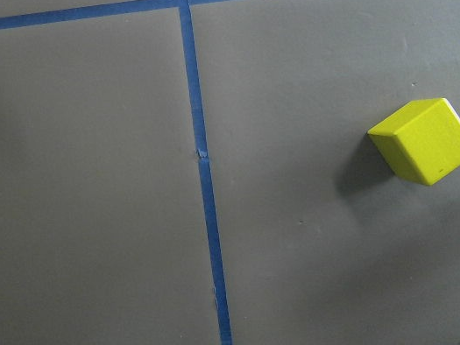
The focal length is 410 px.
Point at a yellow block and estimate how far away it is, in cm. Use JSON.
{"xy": [423, 141], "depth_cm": 30.4}
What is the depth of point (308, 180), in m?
0.352
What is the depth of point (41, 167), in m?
0.346
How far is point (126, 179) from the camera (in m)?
0.348
